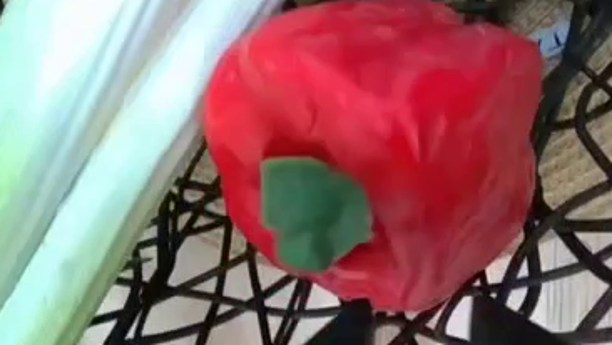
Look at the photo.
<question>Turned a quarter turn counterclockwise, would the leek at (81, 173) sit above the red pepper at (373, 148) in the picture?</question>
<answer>no</answer>
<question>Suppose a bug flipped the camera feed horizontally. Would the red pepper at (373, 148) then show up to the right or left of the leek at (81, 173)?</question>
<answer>left</answer>
